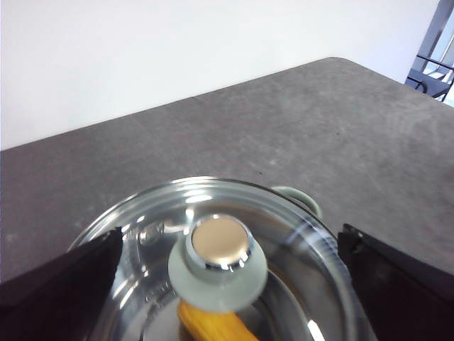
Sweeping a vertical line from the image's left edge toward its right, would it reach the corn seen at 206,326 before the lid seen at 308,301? yes
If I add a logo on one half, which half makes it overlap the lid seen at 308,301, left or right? right
